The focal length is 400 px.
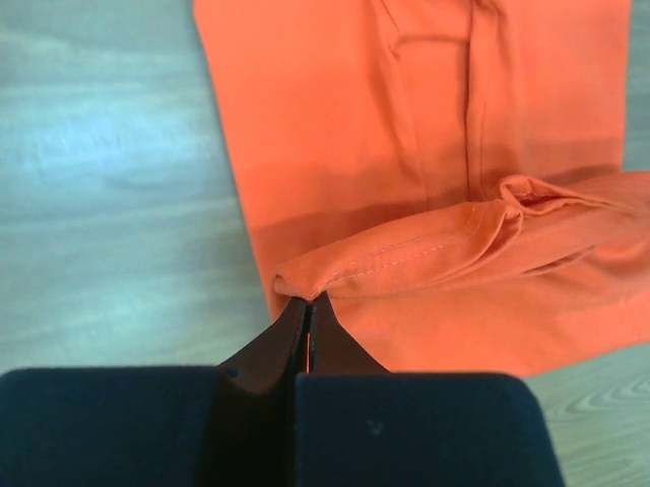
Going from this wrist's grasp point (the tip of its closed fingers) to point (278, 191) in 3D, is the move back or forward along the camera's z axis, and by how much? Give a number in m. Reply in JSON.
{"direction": "forward", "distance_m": 0.050}

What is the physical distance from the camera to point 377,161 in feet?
0.683

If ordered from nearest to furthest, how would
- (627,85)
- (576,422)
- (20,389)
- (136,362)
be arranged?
(20,389)
(136,362)
(627,85)
(576,422)

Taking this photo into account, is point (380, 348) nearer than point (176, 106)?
No

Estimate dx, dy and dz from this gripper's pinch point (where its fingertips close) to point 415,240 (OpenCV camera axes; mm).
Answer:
(43, -22, 16)

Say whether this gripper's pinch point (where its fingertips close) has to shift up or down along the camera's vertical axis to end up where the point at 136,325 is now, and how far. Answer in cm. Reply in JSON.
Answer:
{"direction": "down", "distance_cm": 2.2}

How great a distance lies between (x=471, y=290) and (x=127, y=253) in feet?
0.620

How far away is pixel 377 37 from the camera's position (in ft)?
0.631

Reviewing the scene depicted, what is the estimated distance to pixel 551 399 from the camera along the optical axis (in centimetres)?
29.1

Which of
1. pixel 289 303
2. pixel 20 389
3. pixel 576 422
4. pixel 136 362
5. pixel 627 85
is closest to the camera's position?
pixel 20 389

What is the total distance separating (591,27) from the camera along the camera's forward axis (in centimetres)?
21.8

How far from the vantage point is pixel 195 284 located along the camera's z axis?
20.8 centimetres

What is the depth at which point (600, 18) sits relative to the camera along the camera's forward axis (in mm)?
218

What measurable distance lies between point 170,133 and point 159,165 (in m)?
0.016

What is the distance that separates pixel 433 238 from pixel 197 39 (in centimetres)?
13.8

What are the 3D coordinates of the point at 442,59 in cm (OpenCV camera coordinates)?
(5.9, -9.8, 20.4)

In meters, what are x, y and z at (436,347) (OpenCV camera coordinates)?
(0.066, 0.060, 0.240)

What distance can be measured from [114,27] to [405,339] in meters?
0.211

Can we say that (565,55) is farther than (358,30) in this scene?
Yes

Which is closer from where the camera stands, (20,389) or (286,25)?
(20,389)

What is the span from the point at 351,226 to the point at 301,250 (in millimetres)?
30

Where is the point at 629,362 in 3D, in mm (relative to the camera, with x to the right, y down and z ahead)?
(229, 87, 299)

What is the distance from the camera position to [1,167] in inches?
6.90

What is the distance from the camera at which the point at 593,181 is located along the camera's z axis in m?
0.204

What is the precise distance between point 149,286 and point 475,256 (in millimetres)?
158

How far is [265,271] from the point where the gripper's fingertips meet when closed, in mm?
67

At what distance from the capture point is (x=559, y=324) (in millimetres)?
261
